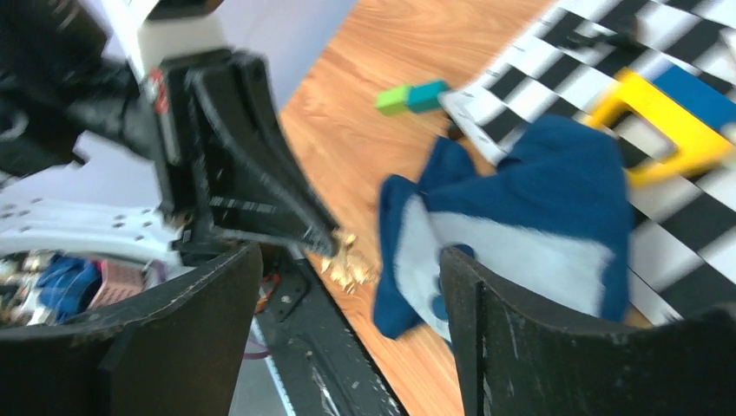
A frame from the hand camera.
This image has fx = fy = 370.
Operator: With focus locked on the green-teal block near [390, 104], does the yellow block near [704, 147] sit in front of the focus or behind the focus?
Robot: in front of the focus
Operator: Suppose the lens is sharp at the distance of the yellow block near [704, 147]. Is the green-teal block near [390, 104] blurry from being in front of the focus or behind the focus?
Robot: behind the focus
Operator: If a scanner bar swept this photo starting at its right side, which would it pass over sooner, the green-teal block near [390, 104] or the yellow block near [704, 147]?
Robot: the yellow block
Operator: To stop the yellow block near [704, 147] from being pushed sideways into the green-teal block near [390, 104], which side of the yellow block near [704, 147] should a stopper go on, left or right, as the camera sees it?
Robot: left
